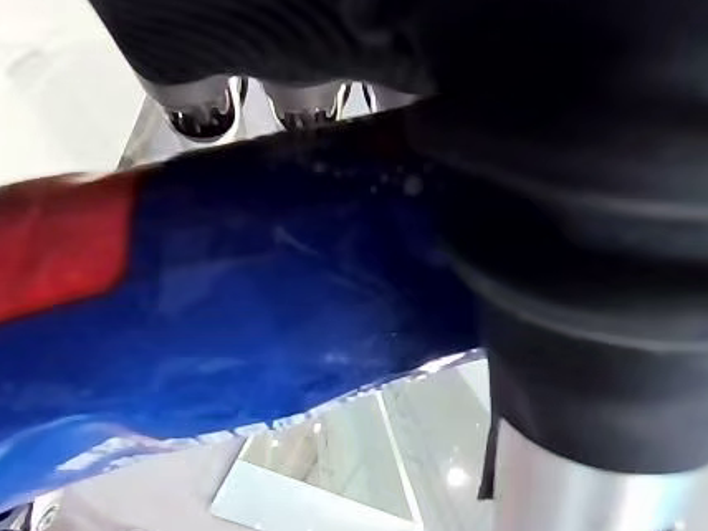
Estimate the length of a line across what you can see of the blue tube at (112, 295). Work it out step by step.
True size ~ 5.2 cm
Edge pixels: (72, 173), (163, 450)
Size in the image = sqrt((163 - 72)**2 + (450 - 173)**2) = 292 px
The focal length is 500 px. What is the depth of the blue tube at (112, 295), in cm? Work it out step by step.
Distance from the camera = focal length * true size / size in the image = 500 * 5.2 / 292 = 8.9 cm
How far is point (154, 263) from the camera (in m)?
0.08
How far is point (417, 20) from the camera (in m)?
0.07
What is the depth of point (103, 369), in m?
0.09
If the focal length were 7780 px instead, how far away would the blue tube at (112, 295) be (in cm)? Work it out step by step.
Distance from the camera = focal length * true size / size in the image = 7780 * 5.2 / 292 = 138.5 cm
